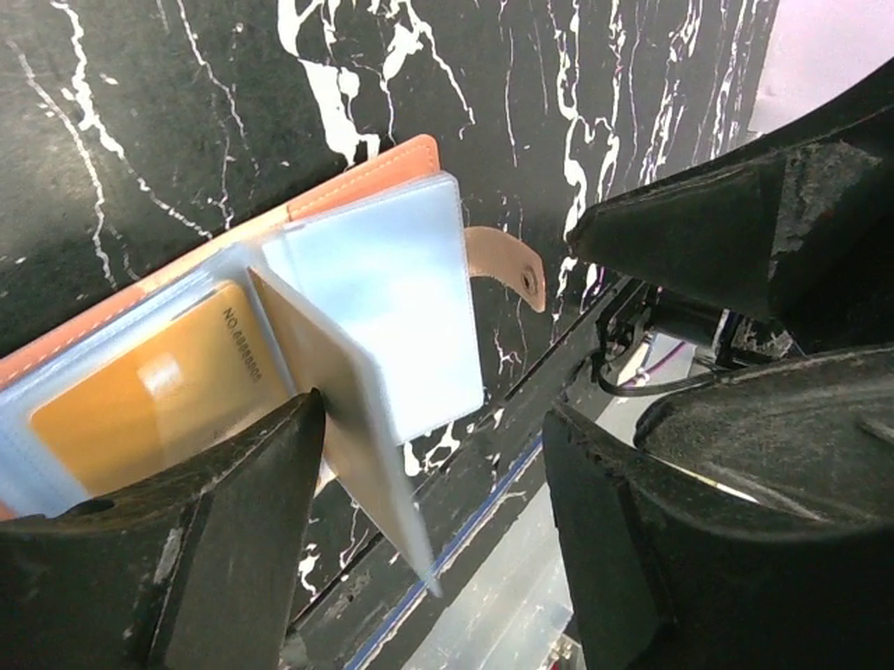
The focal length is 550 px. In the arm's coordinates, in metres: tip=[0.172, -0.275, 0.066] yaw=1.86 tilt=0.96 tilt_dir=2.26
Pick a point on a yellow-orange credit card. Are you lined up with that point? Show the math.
Yellow-orange credit card: at (200, 380)
Spot straight below the gripper: (304, 346)
Offset right in the image ≈ -0.041 m
Offset up in the image ≈ 0.014 m (measured parallel to the ground, though from here the point appears below the landing spot)
Image right, in the arm's axes = (cos(yaw), sin(yaw)) = (cos(1.86), sin(1.86)) = (-0.285, 0.958)
Image up, in the arm's axes = (-sin(yaw), cos(yaw)) = (-0.958, -0.285)
Move = offset right × image right + offset up × image up = -0.041 × (-0.285, 0.958) + 0.014 × (-0.958, -0.285) = (-0.002, -0.043) m
Goal = tip + move = (0.172, -0.275) + (-0.002, -0.043) = (0.170, -0.318) m
Length of the move = √((-0.002)² + (-0.043)²) = 0.043 m
Lined up (within 0.02 m)? 0.043 ≥ 0.02, so no
